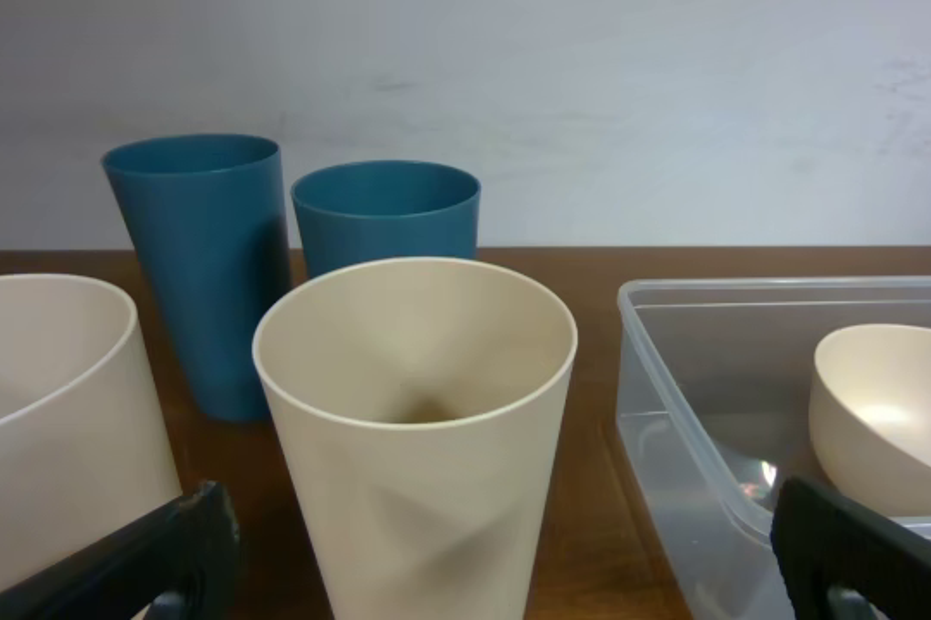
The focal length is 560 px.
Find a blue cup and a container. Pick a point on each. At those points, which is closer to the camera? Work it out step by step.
Blue cup: at (197, 186), depth ≈ 27.9 cm
Container: at (723, 336), depth ≈ 35.9 cm
Comparison: 27.9 < 35.9
Answer: blue cup
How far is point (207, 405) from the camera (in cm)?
36.7
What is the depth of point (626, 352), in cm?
34.1
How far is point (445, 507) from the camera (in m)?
0.148
